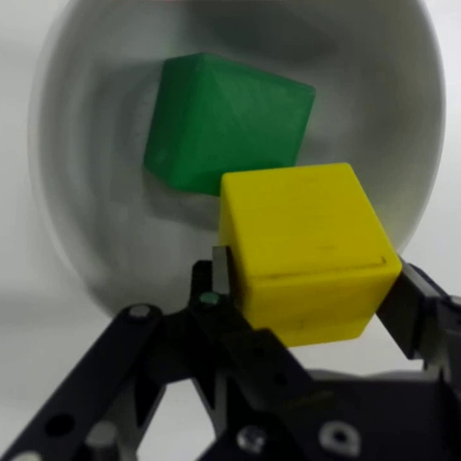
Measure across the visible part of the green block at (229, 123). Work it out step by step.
Actual span ≈ 5.0 cm
Endpoints: (215, 195), (242, 64)
Span in the image = √((242 − 215)² + (195 − 64)²) = 134 px
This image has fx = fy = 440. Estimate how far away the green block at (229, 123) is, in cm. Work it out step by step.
Depth = focal length × actual span / span in the image = 440 × 5.0 / 134 = 16.4 cm
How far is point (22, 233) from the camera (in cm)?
20.5
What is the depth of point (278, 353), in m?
0.10
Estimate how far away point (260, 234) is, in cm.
14.7
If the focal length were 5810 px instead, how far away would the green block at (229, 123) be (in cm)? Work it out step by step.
Depth = focal length × actual span / span in the image = 5810 × 5.0 / 134 = 216.8 cm
